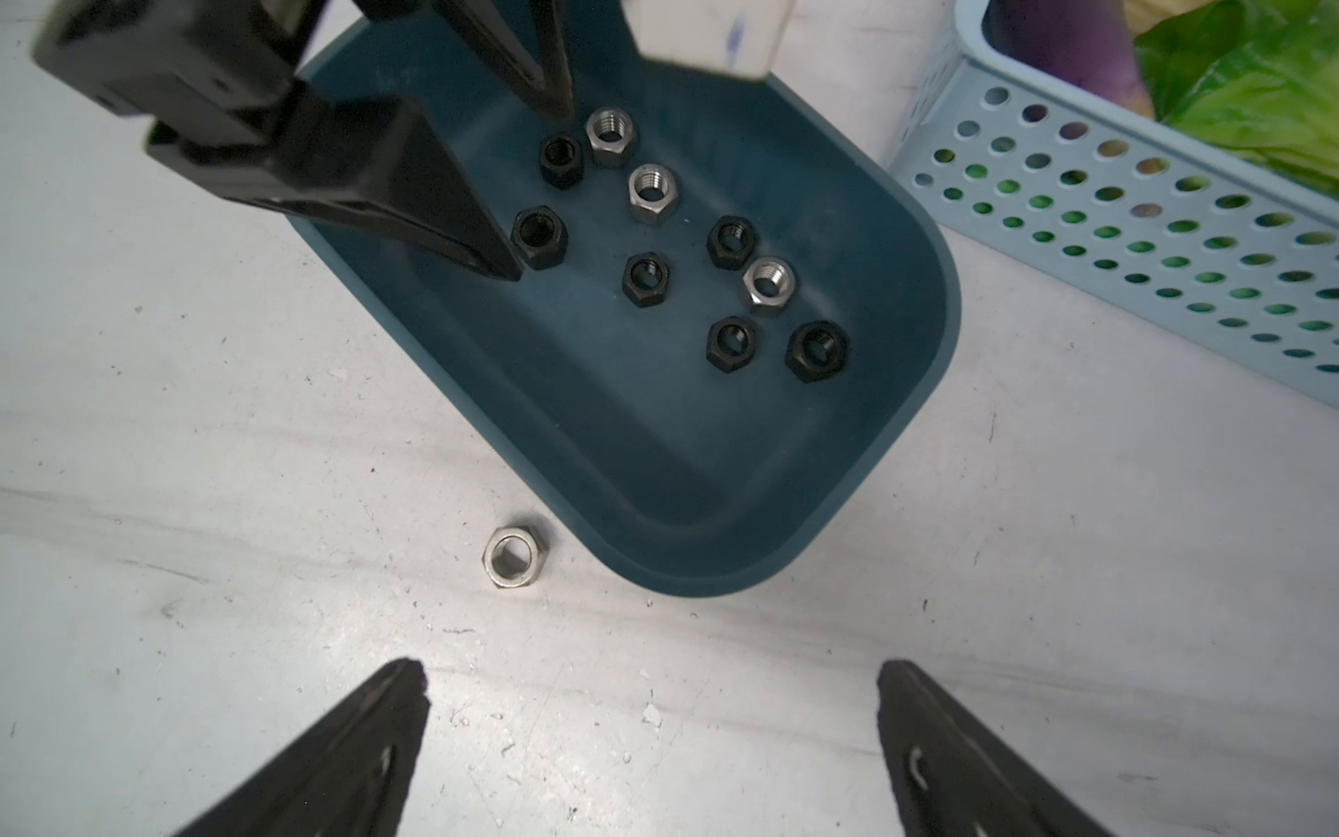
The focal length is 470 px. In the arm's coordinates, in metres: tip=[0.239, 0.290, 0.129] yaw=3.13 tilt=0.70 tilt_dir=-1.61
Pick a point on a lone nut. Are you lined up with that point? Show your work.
Lone nut: at (513, 556)
Spot straight below the gripper: (647, 609)
Error right in the picture ~ -0.059 m
Error up in the picture ~ 0.021 m
Picture right, in the arm's axes = (cos(yaw), sin(yaw)) = (cos(3.13), sin(3.13)) = (-1.000, 0.012)
Picture up, in the arm's axes = (-sin(yaw), cos(yaw)) = (-0.012, -1.000)
Move = error right * picture right + error up * picture up = -0.059 * (-1.000, 0.012) + 0.021 * (-0.012, -1.000) = (0.059, -0.022) m
Goal = tip + move = (0.239, 0.290) + (0.059, -0.022) = (0.298, 0.268) m
Length of the move = sqrt(0.059**2 + (-0.022)**2) = 0.063 m
Lined up (within 0.02 m)? 0.063 >= 0.02, so no
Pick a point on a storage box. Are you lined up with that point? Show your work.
Storage box: at (724, 464)
Spot straight below the gripper: (647, 609)
Error right in the picture ~ 0.034 m
Error up in the picture ~ 0.060 m
Picture right, in the arm's axes = (cos(yaw), sin(yaw)) = (cos(3.13), sin(3.13)) = (-1.000, 0.012)
Picture up, in the arm's axes = (-sin(yaw), cos(yaw)) = (-0.012, -1.000)
Move = error right * picture right + error up * picture up = 0.034 * (-1.000, 0.012) + 0.060 * (-0.012, -1.000) = (-0.035, -0.060) m
Goal = tip + move = (0.239, 0.290) + (-0.035, -0.060) = (0.204, 0.230) m
Length of the move = sqrt((-0.035)**2 + (-0.060)**2) = 0.069 m
Lined up (within 0.02 m)? 0.069 >= 0.02, so no
